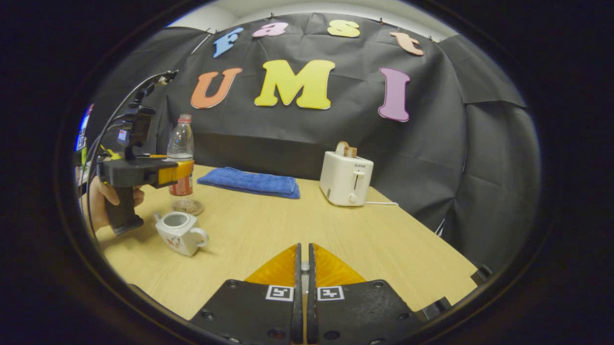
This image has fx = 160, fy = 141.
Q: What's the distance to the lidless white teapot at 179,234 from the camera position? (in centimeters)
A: Around 14.0 cm.
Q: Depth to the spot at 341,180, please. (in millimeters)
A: Its depth is about 443 mm.
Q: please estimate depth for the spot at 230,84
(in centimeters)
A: About 64.0 cm from the camera.
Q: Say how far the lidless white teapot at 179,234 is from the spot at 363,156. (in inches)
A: Approximately 26.0 in.
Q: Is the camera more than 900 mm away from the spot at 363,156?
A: Nope
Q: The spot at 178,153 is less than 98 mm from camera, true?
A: Nope
